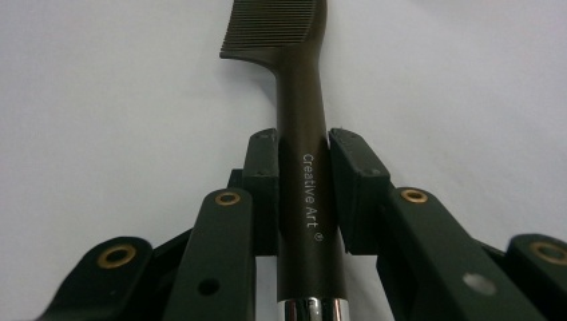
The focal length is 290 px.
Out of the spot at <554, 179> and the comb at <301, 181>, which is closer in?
the comb at <301, 181>
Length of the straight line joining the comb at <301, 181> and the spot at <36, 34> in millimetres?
190mm
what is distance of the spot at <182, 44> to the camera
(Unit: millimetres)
157mm
